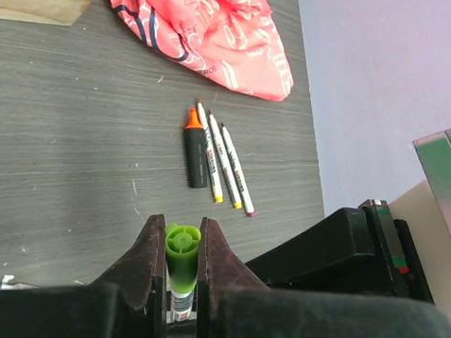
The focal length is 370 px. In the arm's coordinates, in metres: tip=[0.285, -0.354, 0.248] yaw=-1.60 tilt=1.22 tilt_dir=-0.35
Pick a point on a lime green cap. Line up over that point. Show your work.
Lime green cap: pixel (182, 243)
Where the gripper would land: (9, 245)
Error right in the picture: about -0.015 m, after correcting for the viewing angle (in raw pixels, the point is right of the landing spot)
Error up in the picture: about -0.007 m
Picture right, in the arm's axes = (cos(yaw), sin(yaw)) = (cos(-1.60), sin(-1.60)) = (-0.029, -1.000)
Picture up, in the arm's axes = (-sin(yaw), cos(yaw)) = (1.000, -0.029)
Move = error right * picture right + error up * picture up = -0.015 * (-0.029, -1.000) + (-0.007) * (1.000, -0.029) = (-0.007, 0.015) m
New position = tip + move = (0.285, -0.354) + (-0.007, 0.015) = (0.278, -0.339) m
Length of the move = sqrt((-0.007)^2 + 0.015^2) = 0.017 m
Lined up before moving (within 0.02 m)? 0.017 < 0.02, so yes
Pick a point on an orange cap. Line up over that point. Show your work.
Orange cap: pixel (195, 123)
Where the gripper would land: (9, 245)
Error right in the picture: about 0.193 m
Error up in the picture: about 0.155 m
Picture right, in the arm's axes = (cos(yaw), sin(yaw)) = (cos(-1.60), sin(-1.60)) = (-0.029, -1.000)
Picture up, in the arm's axes = (-sin(yaw), cos(yaw)) = (1.000, -0.029)
Move = error right * picture right + error up * picture up = 0.193 * (-0.029, -1.000) + 0.155 * (1.000, -0.029) = (0.149, -0.197) m
New position = tip + move = (0.285, -0.354) + (0.149, -0.197) = (0.434, -0.551) m
Length of the move = sqrt(0.149^2 + (-0.197)^2) = 0.247 m
Lined up before moving (within 0.02 m)? 0.247 >= 0.02, so no
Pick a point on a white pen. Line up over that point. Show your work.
White pen: pixel (238, 174)
Where the gripper would land: (9, 245)
Error right in the picture: about 0.276 m
Error up in the picture: about 0.106 m
Picture right, in the arm's axes = (cos(yaw), sin(yaw)) = (cos(-1.60), sin(-1.60)) = (-0.029, -1.000)
Picture up, in the arm's axes = (-sin(yaw), cos(yaw)) = (1.000, -0.029)
Move = error right * picture right + error up * picture up = 0.276 * (-0.029, -1.000) + 0.106 * (1.000, -0.029) = (0.098, -0.279) m
New position = tip + move = (0.285, -0.354) + (0.098, -0.279) = (0.383, -0.633) m
Length of the move = sqrt(0.098^2 + (-0.279)^2) = 0.296 m
Lined up before moving (within 0.02 m)? 0.296 >= 0.02, so no
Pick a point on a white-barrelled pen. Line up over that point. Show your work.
White-barrelled pen: pixel (214, 170)
Where the gripper would land: (9, 245)
Error right in the picture: about 0.229 m
Error up in the picture: about 0.103 m
Picture right, in the arm's axes = (cos(yaw), sin(yaw)) = (cos(-1.60), sin(-1.60)) = (-0.029, -1.000)
Picture up, in the arm's axes = (-sin(yaw), cos(yaw)) = (1.000, -0.029)
Move = error right * picture right + error up * picture up = 0.229 * (-0.029, -1.000) + 0.103 * (1.000, -0.029) = (0.096, -0.232) m
New position = tip + move = (0.285, -0.354) + (0.096, -0.232) = (0.381, -0.586) m
Length of the move = sqrt(0.096^2 + (-0.232)^2) = 0.251 m
Lined up before moving (within 0.02 m)? 0.251 >= 0.02, so no
